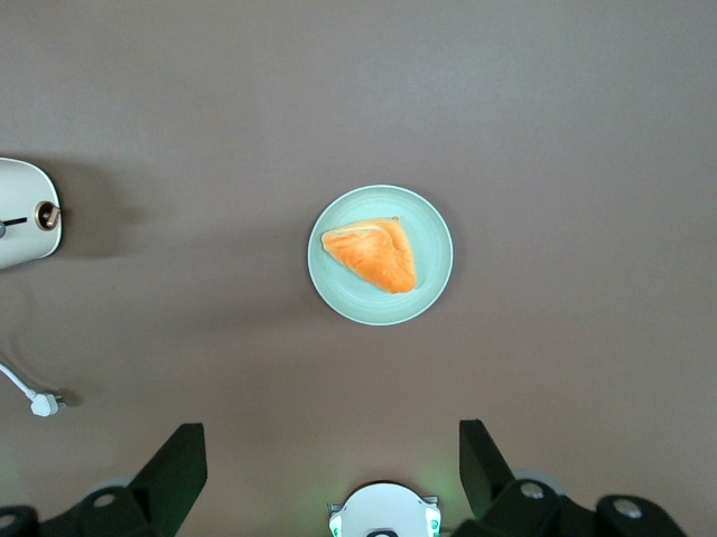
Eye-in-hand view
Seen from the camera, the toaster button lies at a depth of 22.1 inches.
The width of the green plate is 7.7 inches.
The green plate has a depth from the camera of 24.2 inches.
